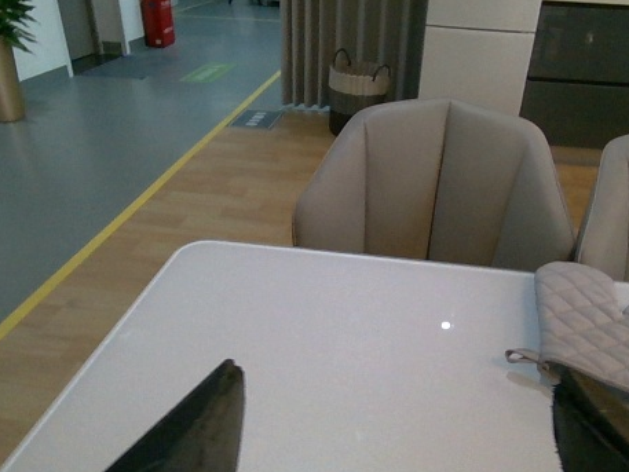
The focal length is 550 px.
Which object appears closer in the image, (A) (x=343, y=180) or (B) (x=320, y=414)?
(B) (x=320, y=414)

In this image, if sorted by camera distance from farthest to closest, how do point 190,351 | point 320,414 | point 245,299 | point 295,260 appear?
point 295,260 → point 245,299 → point 190,351 → point 320,414

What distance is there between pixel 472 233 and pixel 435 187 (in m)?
0.10

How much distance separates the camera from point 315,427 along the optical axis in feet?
1.73

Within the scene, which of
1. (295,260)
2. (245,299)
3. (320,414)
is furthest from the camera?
(295,260)

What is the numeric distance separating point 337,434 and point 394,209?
475 millimetres

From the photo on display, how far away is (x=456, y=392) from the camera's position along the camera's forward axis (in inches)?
22.33

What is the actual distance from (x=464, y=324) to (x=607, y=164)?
1.237 feet

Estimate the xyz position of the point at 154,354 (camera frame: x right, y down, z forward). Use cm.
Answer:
(-18.2, 13.6, 63.3)

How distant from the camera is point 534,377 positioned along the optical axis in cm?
58.3

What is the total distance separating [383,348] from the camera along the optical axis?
25.07 inches

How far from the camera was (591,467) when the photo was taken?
8.1cm

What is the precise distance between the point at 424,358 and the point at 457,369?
0.04m

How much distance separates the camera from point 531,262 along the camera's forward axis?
84.6 cm

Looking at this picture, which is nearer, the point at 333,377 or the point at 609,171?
the point at 333,377

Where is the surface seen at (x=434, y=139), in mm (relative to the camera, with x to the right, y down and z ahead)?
(194, -155, 890)

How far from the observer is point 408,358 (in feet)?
2.04

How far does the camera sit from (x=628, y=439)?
0.240 feet

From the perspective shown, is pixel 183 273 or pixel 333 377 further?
pixel 183 273

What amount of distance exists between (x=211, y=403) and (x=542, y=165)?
84.5 centimetres

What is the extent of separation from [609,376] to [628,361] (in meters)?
0.04

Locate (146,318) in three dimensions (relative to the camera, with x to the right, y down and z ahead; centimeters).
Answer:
(-21.0, 10.4, 69.6)

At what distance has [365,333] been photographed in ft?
2.17
